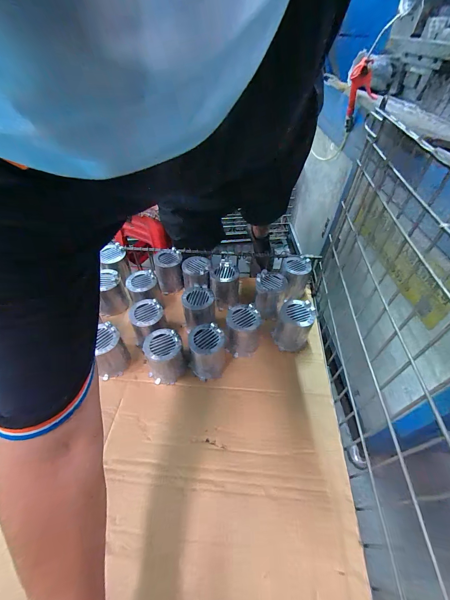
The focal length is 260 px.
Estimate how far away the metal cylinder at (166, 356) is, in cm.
62.2
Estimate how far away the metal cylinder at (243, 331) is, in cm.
67.5
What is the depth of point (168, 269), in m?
0.78
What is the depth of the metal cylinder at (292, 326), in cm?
68.0
